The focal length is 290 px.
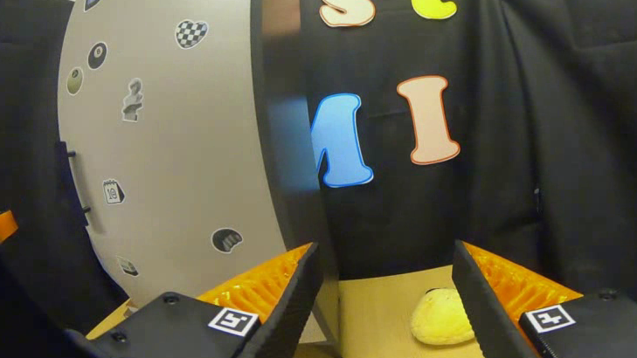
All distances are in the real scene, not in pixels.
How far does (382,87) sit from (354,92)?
9.0cm

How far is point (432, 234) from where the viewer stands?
0.863 metres

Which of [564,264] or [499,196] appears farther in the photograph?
[499,196]

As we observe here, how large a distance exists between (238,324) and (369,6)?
0.982m

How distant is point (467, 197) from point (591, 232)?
1.422 ft

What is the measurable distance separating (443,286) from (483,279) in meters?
0.731

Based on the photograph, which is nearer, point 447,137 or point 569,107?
point 569,107

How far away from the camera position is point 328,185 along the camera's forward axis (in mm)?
854

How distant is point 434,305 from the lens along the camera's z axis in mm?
518

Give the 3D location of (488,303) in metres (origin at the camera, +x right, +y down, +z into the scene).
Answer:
(0.061, 0.060, 0.086)

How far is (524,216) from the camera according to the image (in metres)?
0.714

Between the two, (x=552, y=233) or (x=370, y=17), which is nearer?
(x=552, y=233)

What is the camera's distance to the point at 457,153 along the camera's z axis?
2.639ft

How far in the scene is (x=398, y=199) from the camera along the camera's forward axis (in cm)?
85.0

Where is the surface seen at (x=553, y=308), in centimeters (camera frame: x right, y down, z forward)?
(7.3, 5.7, 6.1)

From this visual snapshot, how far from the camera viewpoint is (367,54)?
78.1 cm

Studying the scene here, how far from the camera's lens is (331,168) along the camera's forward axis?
2.751 ft
